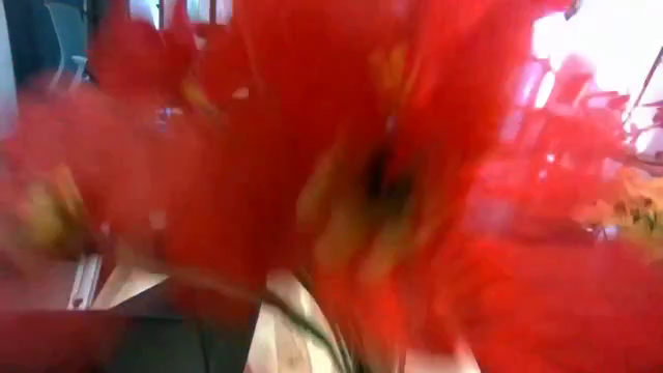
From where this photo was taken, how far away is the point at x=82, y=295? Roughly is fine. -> 421 millimeters
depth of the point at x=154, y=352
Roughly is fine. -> 47 millimeters
